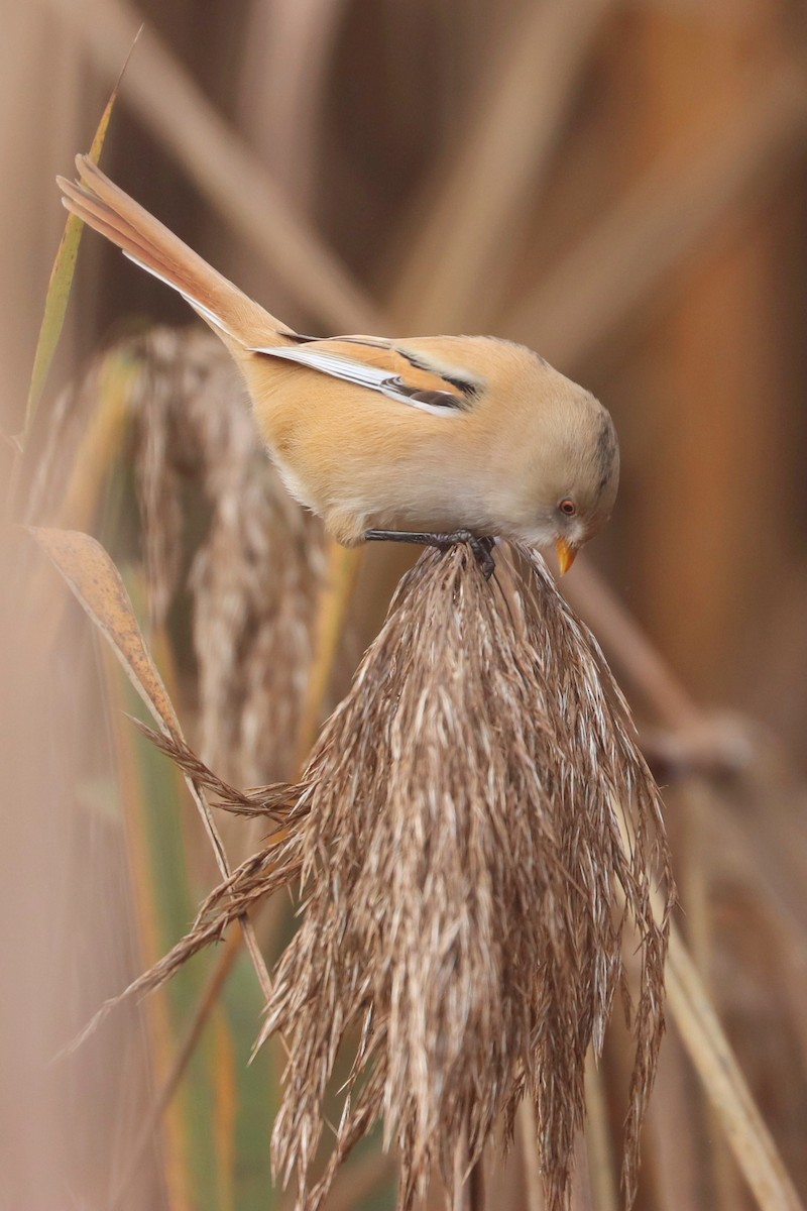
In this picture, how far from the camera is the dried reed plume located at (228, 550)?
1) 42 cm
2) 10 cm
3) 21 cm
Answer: 1
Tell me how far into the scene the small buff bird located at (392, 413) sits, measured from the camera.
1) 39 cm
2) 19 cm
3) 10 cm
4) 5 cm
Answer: 1
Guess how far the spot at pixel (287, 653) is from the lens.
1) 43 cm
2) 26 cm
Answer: 1
